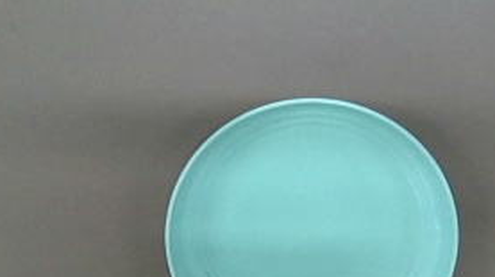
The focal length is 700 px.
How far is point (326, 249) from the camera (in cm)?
49.3
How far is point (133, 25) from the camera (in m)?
0.454
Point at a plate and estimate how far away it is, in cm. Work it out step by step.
Location: (315, 235)
Edge pixels: (167, 235), (456, 235)
Apparent size = 456 − 167 = 289 px
Real size ≈ 19.6 cm
Distance from the camera = focal length × real size / apparent size = 700 × 19.6 / 289 = 47.5 cm
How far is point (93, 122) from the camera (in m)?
0.472
